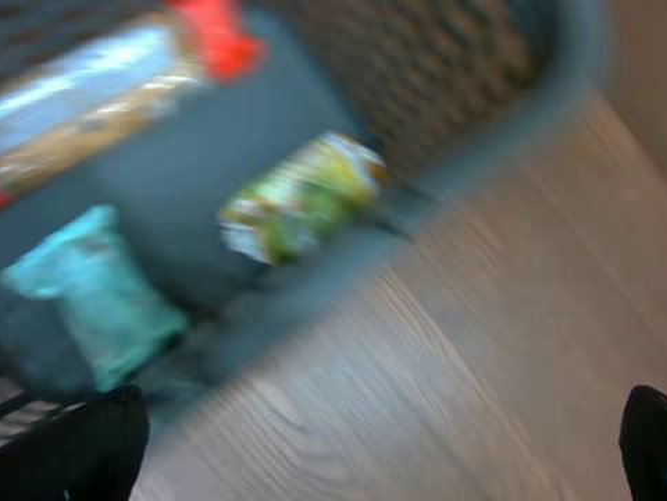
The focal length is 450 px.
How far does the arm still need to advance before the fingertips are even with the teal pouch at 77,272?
9.0in
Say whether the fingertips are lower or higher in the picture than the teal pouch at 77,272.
lower
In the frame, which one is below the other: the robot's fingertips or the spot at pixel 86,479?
the spot at pixel 86,479
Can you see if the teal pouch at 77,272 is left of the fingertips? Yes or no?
yes
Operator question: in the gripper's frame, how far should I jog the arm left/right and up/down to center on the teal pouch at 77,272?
left: 9.0in; down: 3.6in
